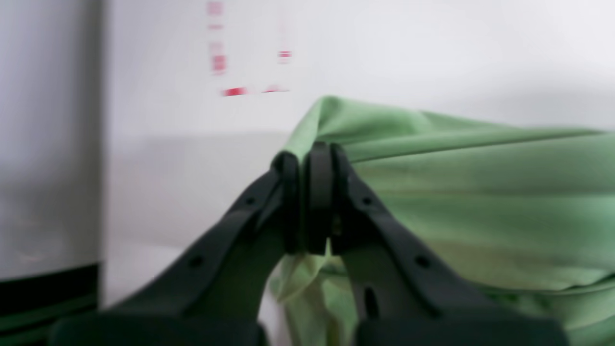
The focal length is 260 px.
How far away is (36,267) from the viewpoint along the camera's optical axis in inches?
14.62

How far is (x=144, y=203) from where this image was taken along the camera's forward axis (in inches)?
12.05

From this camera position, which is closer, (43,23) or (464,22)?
(464,22)

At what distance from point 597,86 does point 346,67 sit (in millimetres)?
217

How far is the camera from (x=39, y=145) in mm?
370

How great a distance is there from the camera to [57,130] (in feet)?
1.256

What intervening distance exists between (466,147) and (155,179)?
1.043 feet

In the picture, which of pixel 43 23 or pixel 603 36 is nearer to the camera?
pixel 603 36

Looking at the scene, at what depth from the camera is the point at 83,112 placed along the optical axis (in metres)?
0.404

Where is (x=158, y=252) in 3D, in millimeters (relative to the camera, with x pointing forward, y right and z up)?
(293, -174, -87)

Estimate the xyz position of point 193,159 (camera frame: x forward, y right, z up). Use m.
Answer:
(0.298, -0.136, 0.019)

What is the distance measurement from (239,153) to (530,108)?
10.94 inches

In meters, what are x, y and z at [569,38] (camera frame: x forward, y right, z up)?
(0.225, 0.226, 0.121)

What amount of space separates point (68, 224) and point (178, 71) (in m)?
0.301

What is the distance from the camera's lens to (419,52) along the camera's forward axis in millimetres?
253

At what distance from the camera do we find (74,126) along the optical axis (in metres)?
0.395

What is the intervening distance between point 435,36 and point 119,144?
0.383 m

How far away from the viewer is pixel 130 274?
29.9cm

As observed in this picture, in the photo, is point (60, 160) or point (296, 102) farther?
point (60, 160)

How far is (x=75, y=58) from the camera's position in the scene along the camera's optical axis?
0.401 m

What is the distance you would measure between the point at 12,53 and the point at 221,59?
1.039ft
